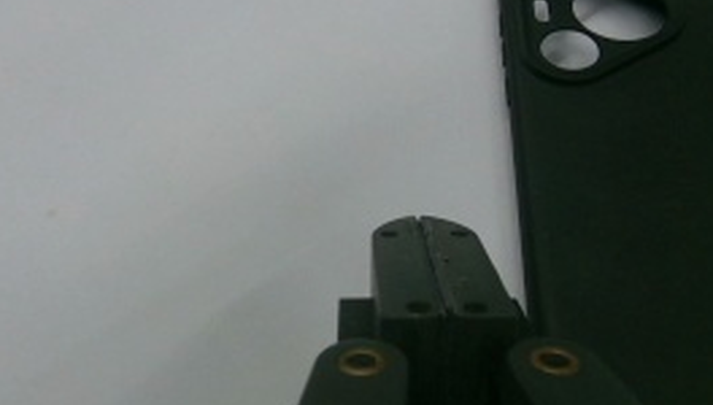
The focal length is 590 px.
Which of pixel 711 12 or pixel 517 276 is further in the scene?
pixel 711 12

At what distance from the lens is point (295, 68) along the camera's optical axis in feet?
0.655

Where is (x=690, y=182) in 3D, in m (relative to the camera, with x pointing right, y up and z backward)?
(0.090, 0.005, -0.155)

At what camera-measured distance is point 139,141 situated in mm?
187

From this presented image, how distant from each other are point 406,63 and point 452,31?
2.2cm

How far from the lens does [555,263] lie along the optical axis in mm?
146

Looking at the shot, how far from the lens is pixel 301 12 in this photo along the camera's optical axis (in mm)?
214

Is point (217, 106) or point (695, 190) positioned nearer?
point (695, 190)

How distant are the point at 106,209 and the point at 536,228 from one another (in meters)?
0.122

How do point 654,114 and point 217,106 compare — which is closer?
point 654,114

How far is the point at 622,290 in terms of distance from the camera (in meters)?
0.141

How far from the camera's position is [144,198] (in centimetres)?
17.5

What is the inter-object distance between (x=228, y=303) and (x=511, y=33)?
121 millimetres

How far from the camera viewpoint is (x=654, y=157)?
0.524 ft

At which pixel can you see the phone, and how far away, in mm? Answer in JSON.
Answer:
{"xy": [679, 198], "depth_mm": 153}

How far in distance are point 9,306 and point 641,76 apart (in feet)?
0.630

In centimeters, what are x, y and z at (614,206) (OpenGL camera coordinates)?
(6.8, -0.1, -15.3)

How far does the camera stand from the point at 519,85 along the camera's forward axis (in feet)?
0.582
